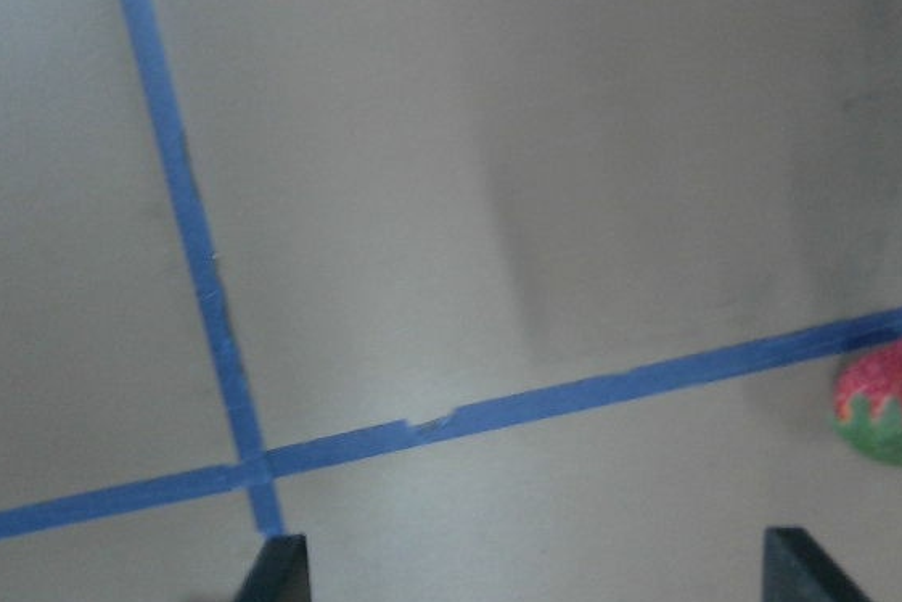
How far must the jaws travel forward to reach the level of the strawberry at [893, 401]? 4.9 cm
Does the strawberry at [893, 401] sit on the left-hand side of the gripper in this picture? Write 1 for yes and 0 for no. 0
